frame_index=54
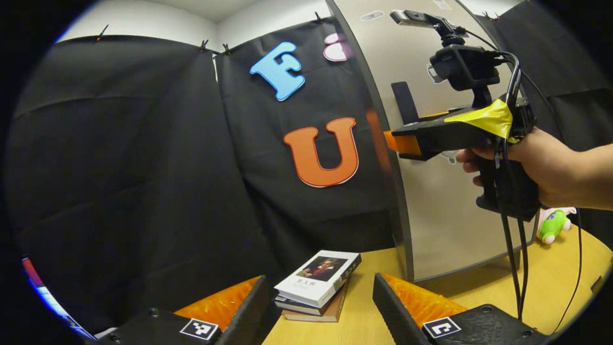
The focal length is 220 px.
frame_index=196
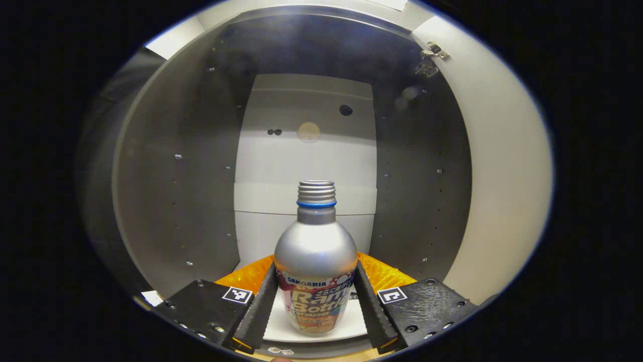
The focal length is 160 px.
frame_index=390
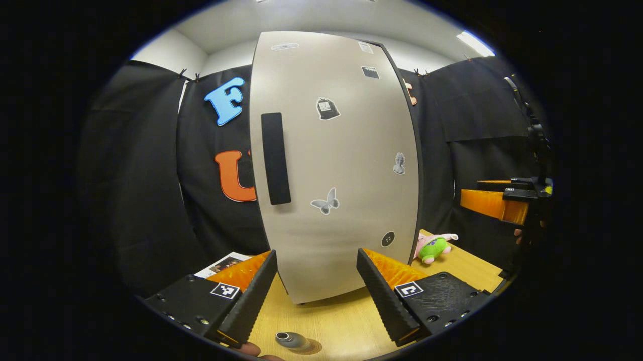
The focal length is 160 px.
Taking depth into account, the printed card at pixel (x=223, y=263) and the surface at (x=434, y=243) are 0.845 m apart.
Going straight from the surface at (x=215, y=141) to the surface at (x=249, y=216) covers 0.484 m.
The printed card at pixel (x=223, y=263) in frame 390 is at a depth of 0.480 m.
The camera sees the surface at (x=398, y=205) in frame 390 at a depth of 0.312 m.
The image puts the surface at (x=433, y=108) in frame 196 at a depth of 0.180 m.
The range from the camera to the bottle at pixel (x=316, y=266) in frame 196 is 0.085 m.
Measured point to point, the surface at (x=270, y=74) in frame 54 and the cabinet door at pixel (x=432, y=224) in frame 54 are 0.960 m apart.
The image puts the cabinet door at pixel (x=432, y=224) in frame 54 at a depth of 0.361 m.
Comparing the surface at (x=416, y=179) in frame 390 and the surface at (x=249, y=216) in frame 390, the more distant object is the surface at (x=249, y=216) in frame 390.
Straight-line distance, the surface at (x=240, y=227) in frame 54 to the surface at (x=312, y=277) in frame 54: 0.447 m.
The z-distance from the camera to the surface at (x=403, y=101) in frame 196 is 0.257 m.
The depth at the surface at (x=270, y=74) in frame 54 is 0.913 m.
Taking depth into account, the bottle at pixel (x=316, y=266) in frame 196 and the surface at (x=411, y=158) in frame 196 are 0.257 m apart.
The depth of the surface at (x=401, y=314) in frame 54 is 0.079 m.
